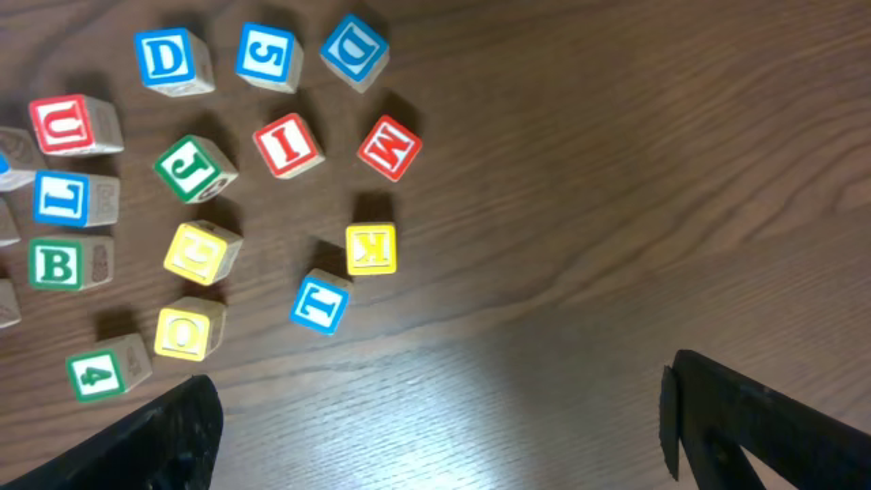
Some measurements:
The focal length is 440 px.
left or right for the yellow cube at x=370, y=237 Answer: left
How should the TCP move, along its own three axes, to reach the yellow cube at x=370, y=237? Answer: 3.9 cm left / 4.0 cm down / 17.9 cm forward
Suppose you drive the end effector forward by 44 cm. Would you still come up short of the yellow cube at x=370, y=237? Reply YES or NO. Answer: NO
